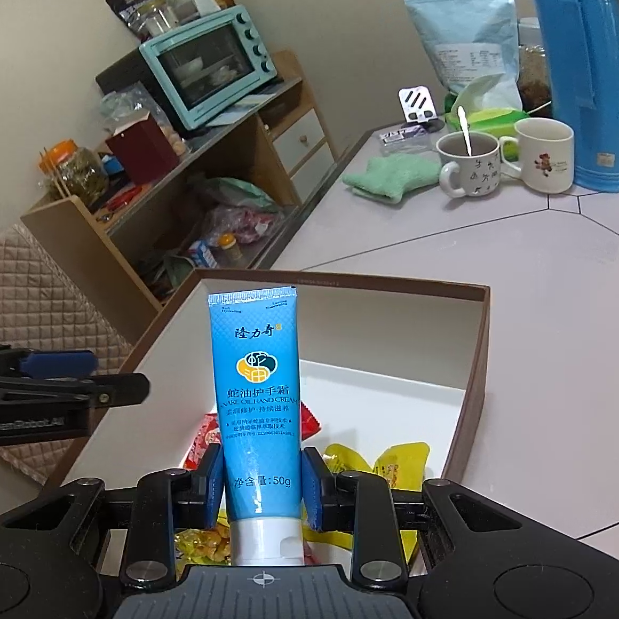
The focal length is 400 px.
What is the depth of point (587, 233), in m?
0.327
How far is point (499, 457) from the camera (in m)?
0.254
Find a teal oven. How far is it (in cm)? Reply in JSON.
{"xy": [215, 59], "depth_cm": 92.1}
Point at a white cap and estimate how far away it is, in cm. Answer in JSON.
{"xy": [271, 541], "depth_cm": 11.9}
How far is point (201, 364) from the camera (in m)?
0.372
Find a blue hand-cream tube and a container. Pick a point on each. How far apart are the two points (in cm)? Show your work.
Blue hand-cream tube: at (253, 326), depth: about 12.5 cm
Container: at (78, 165), depth: about 85.1 cm
Offset across the image: about 67.5 cm
Depth offset = 85.1 - 12.5 = 72.6 cm
Total distance = sqrt(offset across the image^2 + depth offset^2) = sqrt(67.5^2 + 72.6^2) = 99.1 cm
